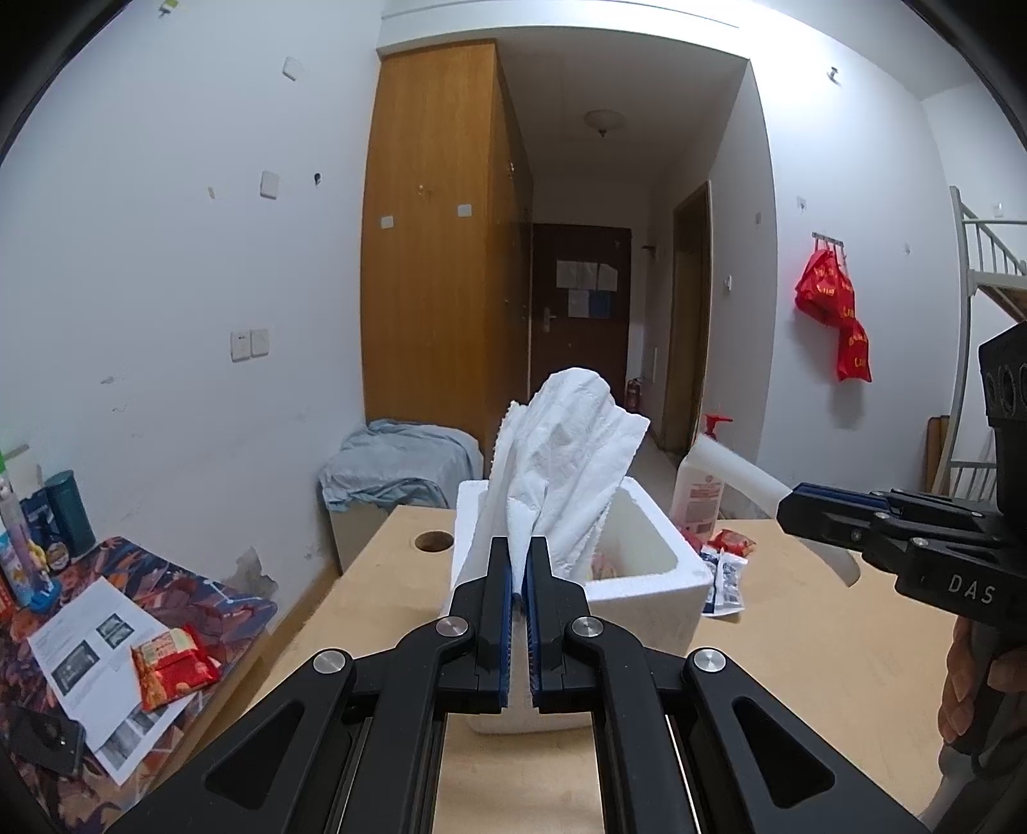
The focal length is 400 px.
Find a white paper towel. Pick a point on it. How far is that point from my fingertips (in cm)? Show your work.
Where the fingertips would meet: pixel (515, 549), depth: about 13.1 cm
White paper towel: pixel (565, 450), depth: about 15.1 cm
Forward = object depth - fingertip depth = 15.1 - 13.1 = 2.0 cm
Right of the fingertips: about 1.9 cm
Down from the fingertips: about -3.3 cm
Distance = sqrt(forward^2 + right^2 + down^2) = sqrt(2.0^2 + 1.9^2 + (-3.3)^2) = 4.3 cm
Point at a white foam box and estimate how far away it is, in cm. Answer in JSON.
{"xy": [658, 592], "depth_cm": 22.7}
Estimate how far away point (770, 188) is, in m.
1.215
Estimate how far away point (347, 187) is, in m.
1.329
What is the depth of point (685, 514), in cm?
53.6
